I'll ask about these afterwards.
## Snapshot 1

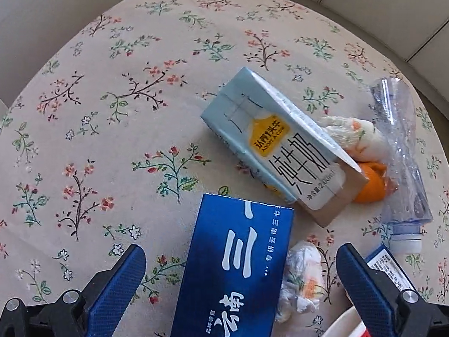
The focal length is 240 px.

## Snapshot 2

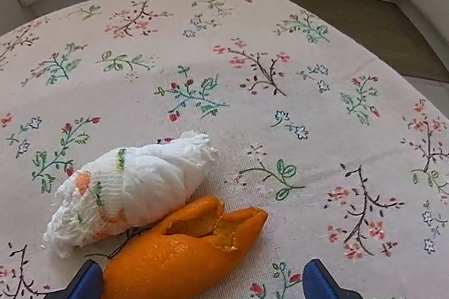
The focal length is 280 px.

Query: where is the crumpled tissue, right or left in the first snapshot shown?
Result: right
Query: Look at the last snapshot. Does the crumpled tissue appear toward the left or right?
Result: left
